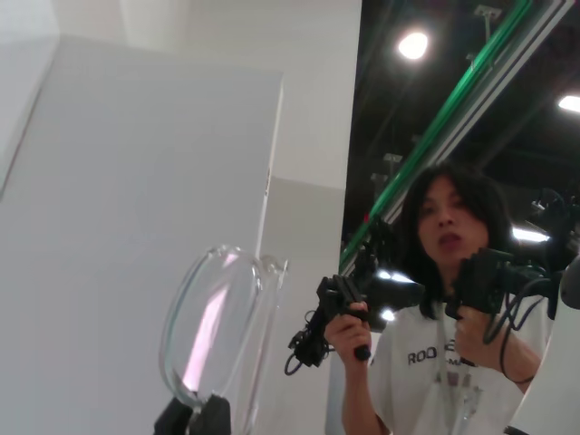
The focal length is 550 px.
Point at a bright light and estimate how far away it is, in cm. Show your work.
Location: (413, 45)
Edges: (403, 40), (425, 50)
Apparent size = sqrt((425 - 403)^2 + (50 - 40)^2) = 24 px
True size ≈ 16.1 cm
Distance = focal length * true size / apparent size = 550 * 16.1 / 24 = 369.0 cm
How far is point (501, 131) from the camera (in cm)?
428.2
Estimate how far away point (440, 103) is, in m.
4.267
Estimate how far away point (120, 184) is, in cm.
85.5
